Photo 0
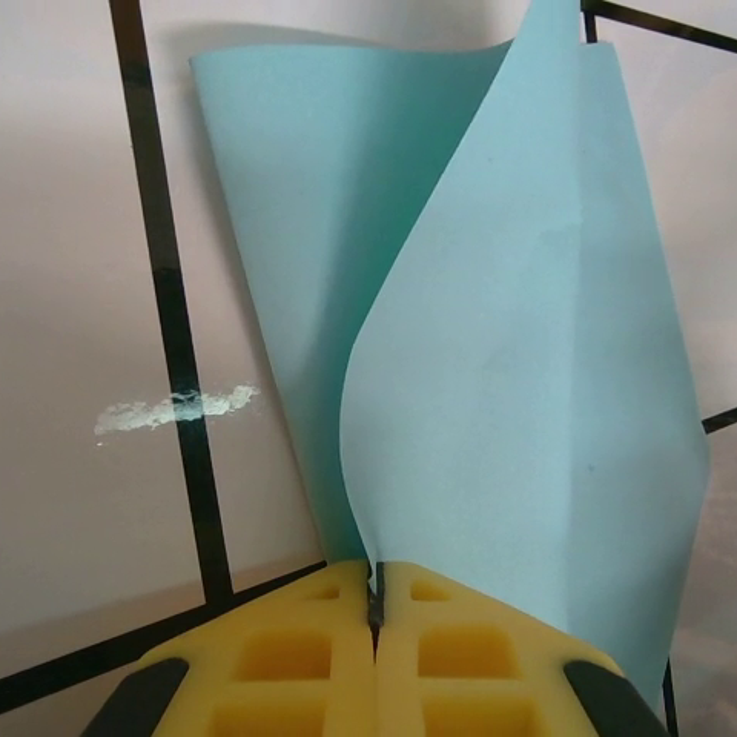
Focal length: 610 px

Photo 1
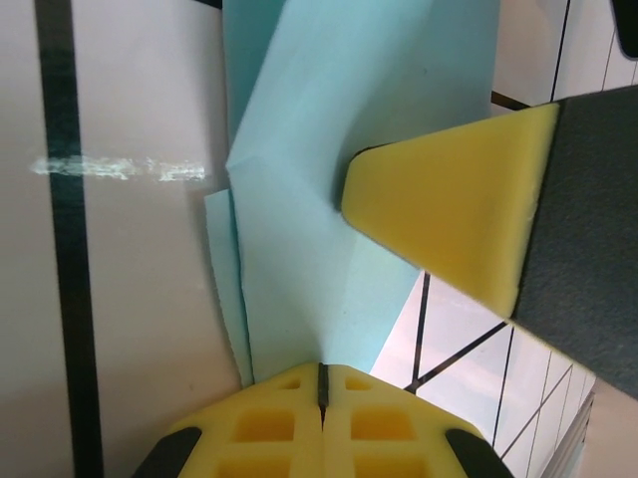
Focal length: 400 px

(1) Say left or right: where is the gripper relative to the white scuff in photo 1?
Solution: right
